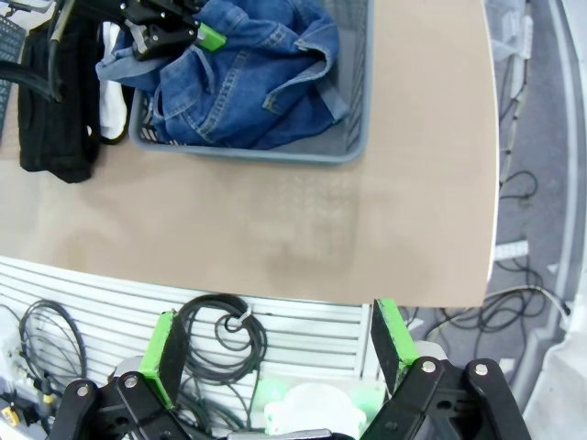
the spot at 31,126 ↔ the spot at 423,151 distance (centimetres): 54.6
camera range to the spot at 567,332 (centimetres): 109.0
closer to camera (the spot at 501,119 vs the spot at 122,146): spot at 122,146
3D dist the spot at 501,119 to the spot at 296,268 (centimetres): 127.3
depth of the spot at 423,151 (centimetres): 38.1
